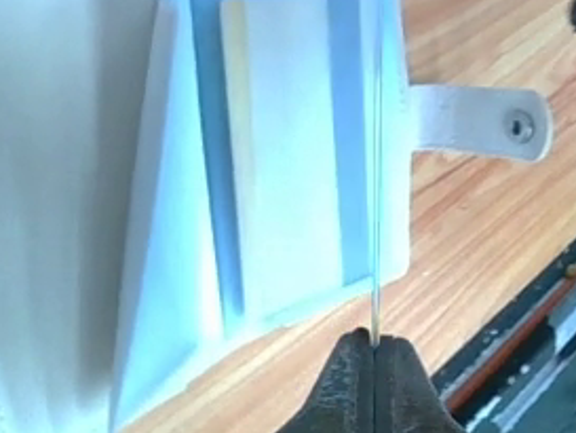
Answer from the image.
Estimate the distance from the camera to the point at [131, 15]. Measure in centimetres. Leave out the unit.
20

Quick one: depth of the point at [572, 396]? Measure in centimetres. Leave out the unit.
41

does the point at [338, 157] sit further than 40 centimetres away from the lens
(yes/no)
No.

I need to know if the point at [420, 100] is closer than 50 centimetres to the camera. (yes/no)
Yes.

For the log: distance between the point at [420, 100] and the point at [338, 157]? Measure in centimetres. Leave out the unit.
5

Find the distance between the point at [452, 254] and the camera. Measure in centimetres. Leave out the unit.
33

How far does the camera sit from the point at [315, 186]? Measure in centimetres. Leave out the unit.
26

